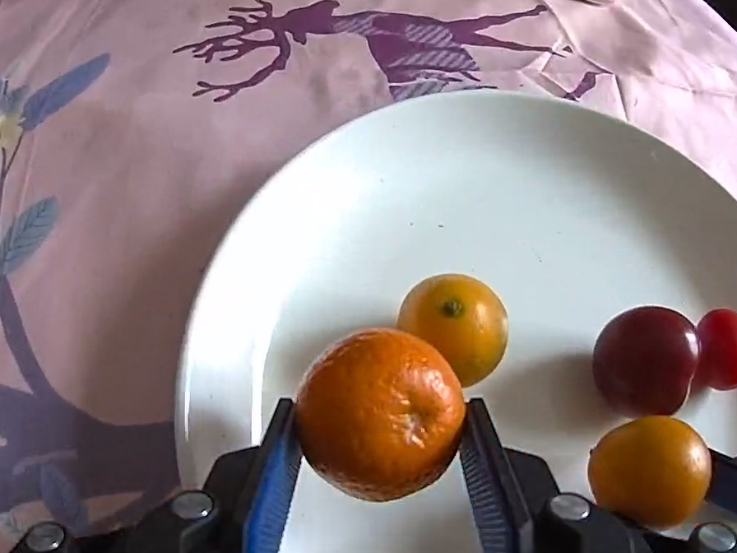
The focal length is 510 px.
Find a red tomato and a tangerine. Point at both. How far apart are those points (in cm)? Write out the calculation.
Red tomato: pixel (728, 351), depth ~ 16.0 cm
Tangerine: pixel (380, 404), depth ~ 10.2 cm
Gap in the image plane ~ 13.4 cm
Depth gap = 16.0 - 10.2 = 5.8 cm
Total distance = sqrt(gap in the image plane**2 + depth gap**2) = sqrt(13.4**2 + 5.8**2) = 14.6 cm
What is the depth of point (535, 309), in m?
0.187
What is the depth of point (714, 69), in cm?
29.8
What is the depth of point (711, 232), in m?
0.197
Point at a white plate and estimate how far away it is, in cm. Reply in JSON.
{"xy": [581, 218], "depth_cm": 20.8}
